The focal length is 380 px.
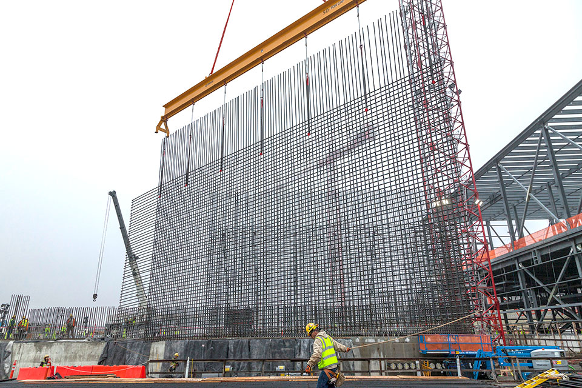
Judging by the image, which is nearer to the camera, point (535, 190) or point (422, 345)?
point (422, 345)

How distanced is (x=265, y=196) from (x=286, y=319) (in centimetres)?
455

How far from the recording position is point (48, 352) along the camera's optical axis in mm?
16844

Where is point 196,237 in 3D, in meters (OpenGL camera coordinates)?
(-4.04, -1.84, -16.08)

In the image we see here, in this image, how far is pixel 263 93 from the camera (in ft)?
53.5

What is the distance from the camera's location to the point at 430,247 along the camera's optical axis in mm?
11133

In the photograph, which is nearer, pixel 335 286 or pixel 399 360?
pixel 399 360

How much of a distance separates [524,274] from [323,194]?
1346cm

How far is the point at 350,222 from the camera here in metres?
11.5

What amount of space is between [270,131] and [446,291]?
893cm

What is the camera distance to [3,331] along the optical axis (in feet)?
68.0

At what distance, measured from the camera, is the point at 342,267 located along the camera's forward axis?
1127 cm

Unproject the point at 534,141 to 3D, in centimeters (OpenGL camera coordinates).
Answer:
(1244, 268, -1931)

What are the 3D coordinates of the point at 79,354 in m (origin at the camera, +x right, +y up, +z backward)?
(-9.36, -7.11, -16.70)

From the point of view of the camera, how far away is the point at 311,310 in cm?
1152

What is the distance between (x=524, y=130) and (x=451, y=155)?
9449 mm

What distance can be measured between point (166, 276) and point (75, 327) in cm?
866

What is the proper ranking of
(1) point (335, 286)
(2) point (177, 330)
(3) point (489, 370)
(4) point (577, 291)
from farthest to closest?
(4) point (577, 291) > (2) point (177, 330) > (1) point (335, 286) > (3) point (489, 370)

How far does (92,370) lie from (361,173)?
10.4 meters

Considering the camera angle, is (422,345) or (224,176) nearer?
(422,345)

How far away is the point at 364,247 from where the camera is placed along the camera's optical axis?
36.7 ft

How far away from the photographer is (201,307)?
14.3m

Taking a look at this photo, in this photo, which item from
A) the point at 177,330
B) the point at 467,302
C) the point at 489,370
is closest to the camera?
the point at 489,370
